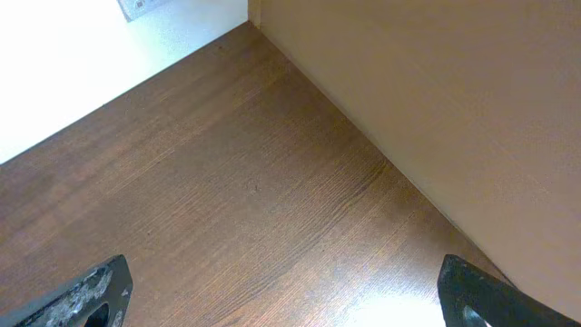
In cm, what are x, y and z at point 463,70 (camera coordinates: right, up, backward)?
(20.9, 11.0, -34.8)

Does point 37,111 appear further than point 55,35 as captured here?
Yes

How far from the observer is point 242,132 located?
1.744ft

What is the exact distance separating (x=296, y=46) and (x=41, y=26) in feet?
1.248

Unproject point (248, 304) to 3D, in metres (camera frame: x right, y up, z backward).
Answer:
(-0.059, -0.212, -0.438)

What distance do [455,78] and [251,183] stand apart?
1.091ft

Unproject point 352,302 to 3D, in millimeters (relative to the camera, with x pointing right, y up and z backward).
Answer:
(102, -218, -459)

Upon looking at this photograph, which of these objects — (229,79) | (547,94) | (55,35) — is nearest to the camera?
(547,94)

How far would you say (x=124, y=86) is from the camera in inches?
20.20

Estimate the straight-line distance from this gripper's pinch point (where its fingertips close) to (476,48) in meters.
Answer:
0.348

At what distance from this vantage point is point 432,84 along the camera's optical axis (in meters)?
0.391

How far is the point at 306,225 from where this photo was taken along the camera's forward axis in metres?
0.490

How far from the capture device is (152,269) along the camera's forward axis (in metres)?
0.437

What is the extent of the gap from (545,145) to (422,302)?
0.962 ft

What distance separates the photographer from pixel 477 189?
1.442 ft

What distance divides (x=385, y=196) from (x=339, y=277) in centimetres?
16.3

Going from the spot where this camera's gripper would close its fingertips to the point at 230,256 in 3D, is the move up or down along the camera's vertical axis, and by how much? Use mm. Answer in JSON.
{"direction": "down", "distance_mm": 111}

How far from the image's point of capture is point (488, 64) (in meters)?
0.323

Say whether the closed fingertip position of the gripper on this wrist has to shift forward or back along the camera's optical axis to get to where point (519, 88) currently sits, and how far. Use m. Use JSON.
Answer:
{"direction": "forward", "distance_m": 0.219}

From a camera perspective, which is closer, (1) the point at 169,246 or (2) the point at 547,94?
(2) the point at 547,94

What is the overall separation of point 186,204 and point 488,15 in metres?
0.462

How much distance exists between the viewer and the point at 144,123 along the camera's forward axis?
512 millimetres

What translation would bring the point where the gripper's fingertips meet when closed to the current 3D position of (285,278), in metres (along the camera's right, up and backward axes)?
(-0.003, -0.145, -0.362)

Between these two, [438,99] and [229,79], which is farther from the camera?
[229,79]

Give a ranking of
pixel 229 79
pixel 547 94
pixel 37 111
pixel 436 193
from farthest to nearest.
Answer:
pixel 229 79, pixel 436 193, pixel 37 111, pixel 547 94

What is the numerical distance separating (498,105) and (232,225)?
0.397 meters

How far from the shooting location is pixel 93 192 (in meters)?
0.462
